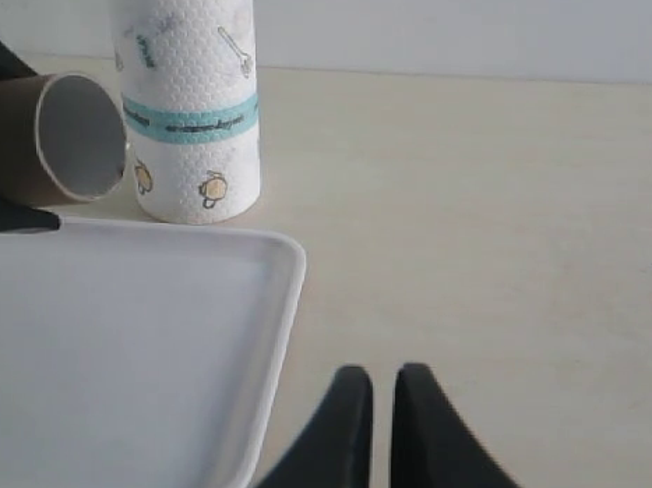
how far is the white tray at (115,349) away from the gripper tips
Roughly 0.274 m.

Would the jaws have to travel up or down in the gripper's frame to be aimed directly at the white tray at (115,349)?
Down.

